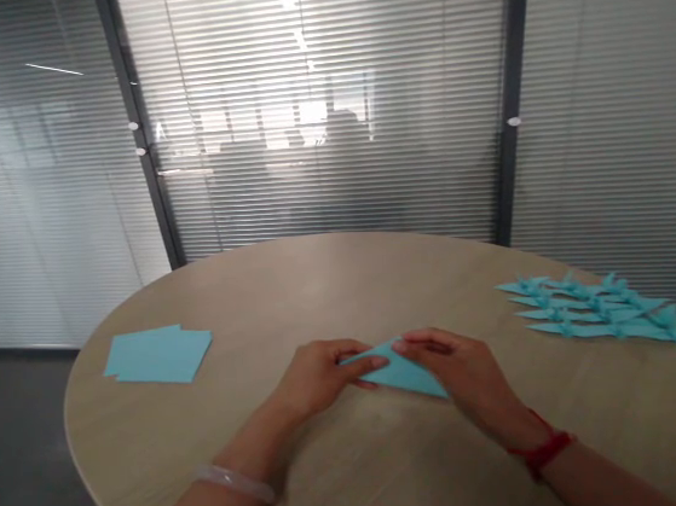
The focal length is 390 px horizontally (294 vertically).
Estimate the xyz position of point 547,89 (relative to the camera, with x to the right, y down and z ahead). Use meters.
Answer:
(0.571, -0.600, 1.073)

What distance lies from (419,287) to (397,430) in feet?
1.142

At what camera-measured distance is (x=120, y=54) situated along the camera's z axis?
0.949 meters

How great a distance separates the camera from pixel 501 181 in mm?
1233

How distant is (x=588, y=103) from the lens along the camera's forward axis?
1096mm

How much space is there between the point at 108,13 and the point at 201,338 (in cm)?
117.6

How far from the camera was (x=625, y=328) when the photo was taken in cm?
59.3

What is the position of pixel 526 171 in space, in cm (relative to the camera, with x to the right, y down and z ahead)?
(55.2, -33.1, 120.5)

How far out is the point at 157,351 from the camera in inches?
21.95

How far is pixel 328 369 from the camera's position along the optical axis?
0.406 m

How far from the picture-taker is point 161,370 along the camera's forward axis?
52.0 centimetres

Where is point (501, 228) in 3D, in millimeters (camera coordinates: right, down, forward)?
(508, -115, 1316)

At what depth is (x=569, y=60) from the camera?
3.419 ft

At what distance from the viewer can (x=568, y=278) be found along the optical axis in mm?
719
